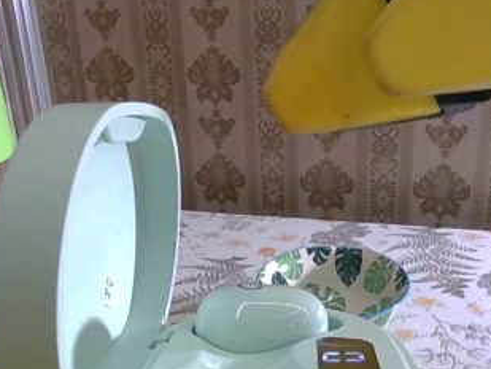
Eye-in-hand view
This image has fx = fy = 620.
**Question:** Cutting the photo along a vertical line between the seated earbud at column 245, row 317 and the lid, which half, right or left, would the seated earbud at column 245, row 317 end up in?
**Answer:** Right

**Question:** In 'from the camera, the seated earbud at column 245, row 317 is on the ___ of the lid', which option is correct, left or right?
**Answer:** Right

